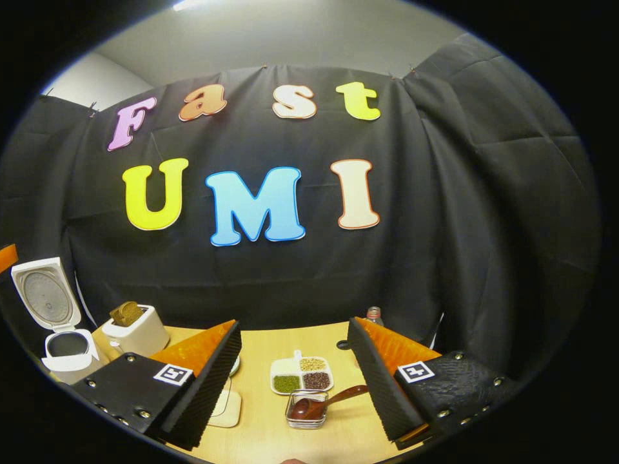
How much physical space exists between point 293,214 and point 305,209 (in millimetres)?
52

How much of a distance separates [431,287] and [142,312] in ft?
3.51

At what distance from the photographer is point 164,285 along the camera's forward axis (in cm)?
63.7

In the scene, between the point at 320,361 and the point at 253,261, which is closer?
the point at 320,361

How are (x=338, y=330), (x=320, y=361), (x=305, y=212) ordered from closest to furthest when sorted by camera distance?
(x=320, y=361) < (x=338, y=330) < (x=305, y=212)

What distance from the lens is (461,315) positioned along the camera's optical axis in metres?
0.56

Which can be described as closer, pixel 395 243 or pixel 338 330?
pixel 338 330

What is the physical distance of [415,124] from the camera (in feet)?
2.61

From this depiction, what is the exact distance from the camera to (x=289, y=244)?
726 mm

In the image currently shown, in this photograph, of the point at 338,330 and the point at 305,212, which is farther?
the point at 305,212

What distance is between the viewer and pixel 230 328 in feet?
0.39

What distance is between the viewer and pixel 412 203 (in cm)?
77.3

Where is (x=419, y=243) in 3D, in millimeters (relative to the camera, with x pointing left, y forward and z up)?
(-448, 763, -49)

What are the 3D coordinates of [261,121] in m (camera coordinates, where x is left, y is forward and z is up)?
(0.180, 0.701, 0.499)

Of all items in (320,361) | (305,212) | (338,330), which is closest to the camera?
(320,361)

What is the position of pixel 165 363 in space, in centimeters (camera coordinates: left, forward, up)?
(6.4, 5.8, -6.8)

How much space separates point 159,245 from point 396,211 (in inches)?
37.08

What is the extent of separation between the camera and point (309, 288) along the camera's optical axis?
29.07 inches

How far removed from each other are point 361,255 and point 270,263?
1.114 ft

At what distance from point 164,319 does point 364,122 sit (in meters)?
1.30

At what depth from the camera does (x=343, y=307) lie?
0.76 meters

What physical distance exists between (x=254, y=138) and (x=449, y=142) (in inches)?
33.78

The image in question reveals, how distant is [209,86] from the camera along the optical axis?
650 mm
